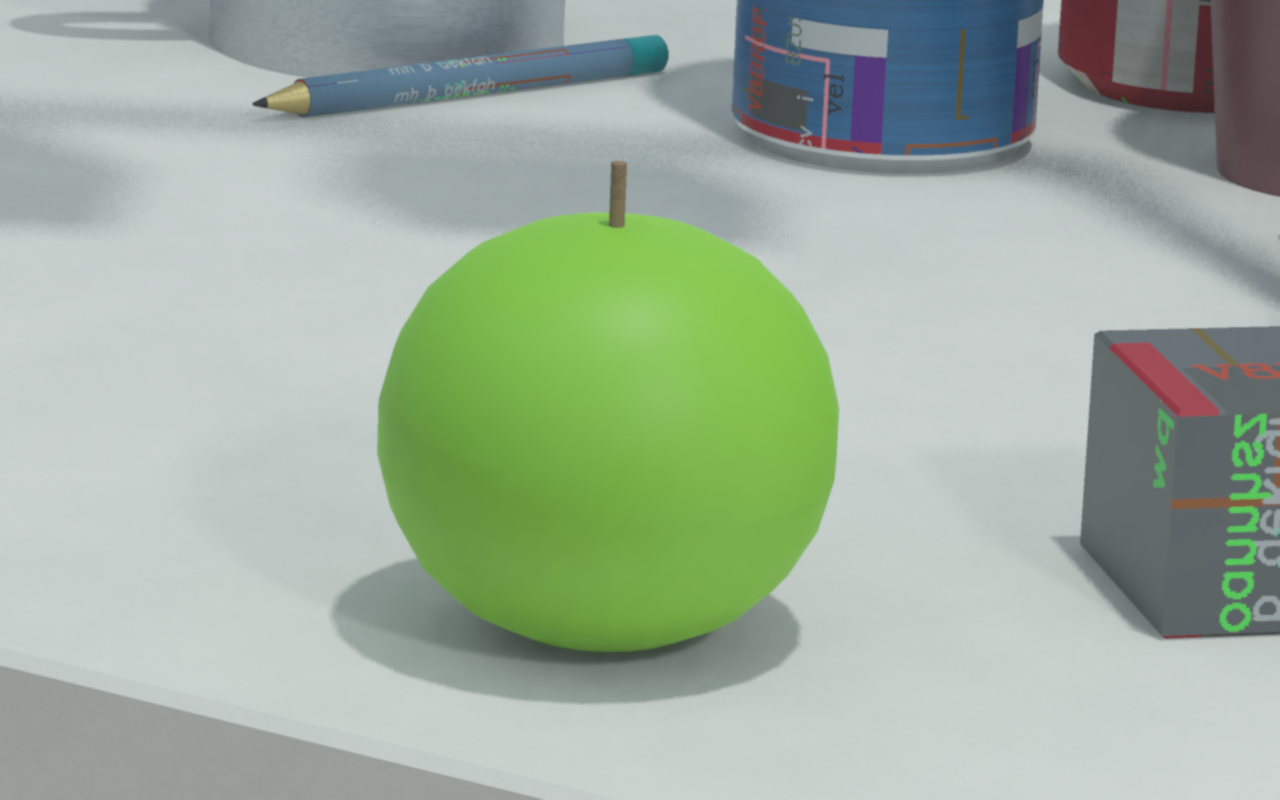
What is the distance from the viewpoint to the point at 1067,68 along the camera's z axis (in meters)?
1.226

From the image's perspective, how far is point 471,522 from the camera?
81.4cm

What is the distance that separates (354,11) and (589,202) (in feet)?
0.357

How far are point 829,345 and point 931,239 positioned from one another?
81 millimetres

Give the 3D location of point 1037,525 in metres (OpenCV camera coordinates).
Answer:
(0.068, 0.021, 0.910)

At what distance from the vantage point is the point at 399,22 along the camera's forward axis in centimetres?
118.2

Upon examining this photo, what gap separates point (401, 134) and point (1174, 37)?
175mm

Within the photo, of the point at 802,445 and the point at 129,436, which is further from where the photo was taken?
the point at 129,436

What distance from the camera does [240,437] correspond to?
3.081 feet

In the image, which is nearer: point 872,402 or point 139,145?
point 872,402

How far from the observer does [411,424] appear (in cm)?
82.0

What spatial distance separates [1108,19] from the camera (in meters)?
1.188

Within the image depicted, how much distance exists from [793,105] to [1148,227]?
0.083 meters

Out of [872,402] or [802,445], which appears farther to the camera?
[872,402]

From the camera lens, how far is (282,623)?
0.848 m

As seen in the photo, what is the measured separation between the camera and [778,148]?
44.75 inches

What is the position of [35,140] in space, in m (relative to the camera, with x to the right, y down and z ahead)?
(-0.128, -0.055, 1.128)

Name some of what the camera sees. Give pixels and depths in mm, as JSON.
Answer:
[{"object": "pen", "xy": [469, 76], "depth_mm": 1173}]
